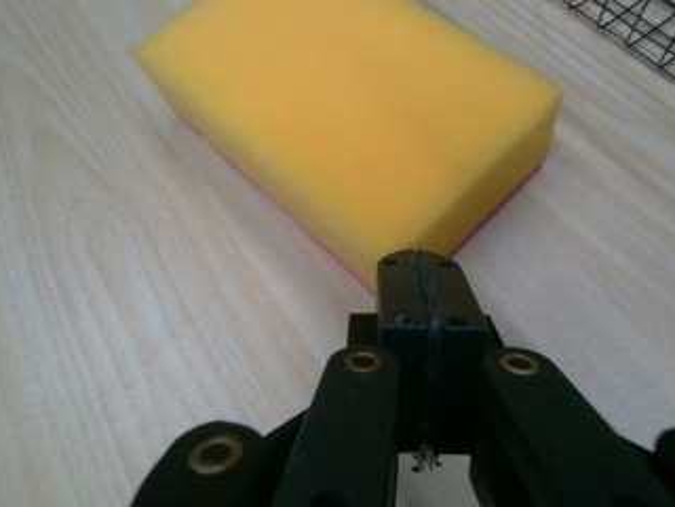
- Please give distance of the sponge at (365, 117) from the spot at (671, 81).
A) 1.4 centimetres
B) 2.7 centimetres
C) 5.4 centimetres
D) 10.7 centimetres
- D
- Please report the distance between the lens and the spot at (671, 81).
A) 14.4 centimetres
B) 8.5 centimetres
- A
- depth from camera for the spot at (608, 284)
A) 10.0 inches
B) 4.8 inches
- B
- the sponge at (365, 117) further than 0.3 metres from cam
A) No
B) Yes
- A
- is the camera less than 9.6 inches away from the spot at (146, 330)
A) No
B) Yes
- B
